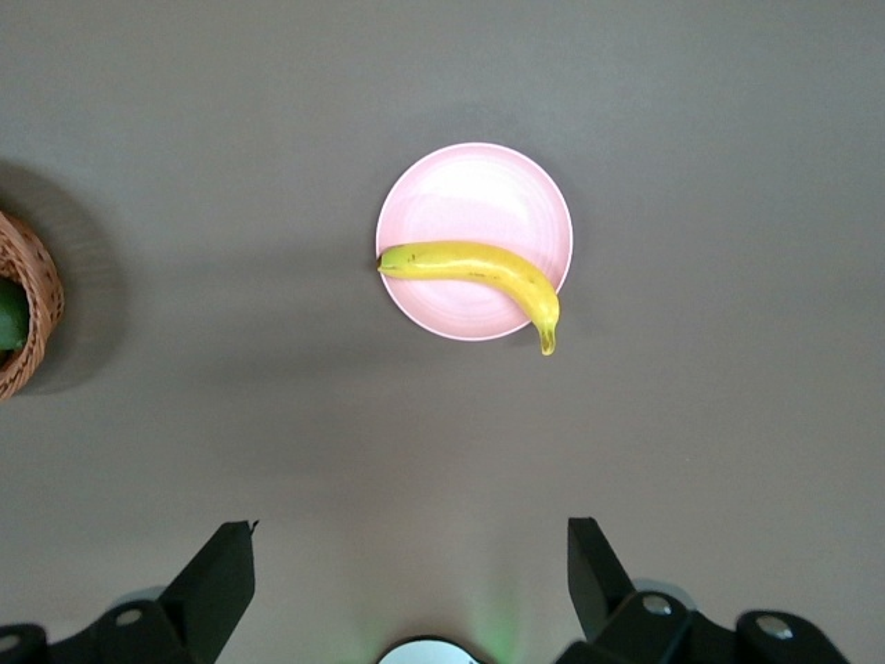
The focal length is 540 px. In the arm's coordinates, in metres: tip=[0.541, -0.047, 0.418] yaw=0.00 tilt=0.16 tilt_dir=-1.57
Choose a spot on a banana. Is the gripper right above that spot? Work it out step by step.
Banana: pixel (447, 259)
Spot straight below the gripper: (431, 285)
Error right in the picture ≈ 0.016 m
Error up in the picture ≈ 0.031 m
Picture right, in the arm's axes = (cos(yaw), sin(yaw)) = (cos(0.00), sin(0.00)) = (1.000, 0.000)
Picture up, in the arm's axes = (-sin(yaw), cos(yaw)) = (0.000, 1.000)
Move = error right * picture right + error up * picture up = 0.016 * (1.000, 0.000) + 0.031 * (0.000, 1.000) = (0.016, 0.031) m
New position = tip + move = (0.541, -0.047) + (0.016, 0.031) = (0.557, -0.016) m
Length of the move = sqrt(0.016^2 + 0.031^2) = 0.035 m
Lined up (within 0.02 m)? 0.035 >= 0.02, so no
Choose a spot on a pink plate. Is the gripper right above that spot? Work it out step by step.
Pink plate: pixel (480, 192)
Spot straight below the gripper: (431, 285)
Error right in the picture ≈ 0.051 m
Error up in the picture ≈ 0.093 m
Picture right, in the arm's axes = (cos(yaw), sin(yaw)) = (cos(0.00), sin(0.00)) = (1.000, 0.000)
Picture up, in the arm's axes = (-sin(yaw), cos(yaw)) = (0.000, 1.000)
Move = error right * picture right + error up * picture up = 0.051 * (1.000, 0.000) + 0.093 * (0.000, 1.000) = (0.051, 0.093) m
New position = tip + move = (0.541, -0.047) + (0.051, 0.093) = (0.592, 0.046) m
Length of the move = sqrt(0.051^2 + 0.093^2) = 0.106 m
Lined up (within 0.02 m)? 0.106 >= 0.02, so no
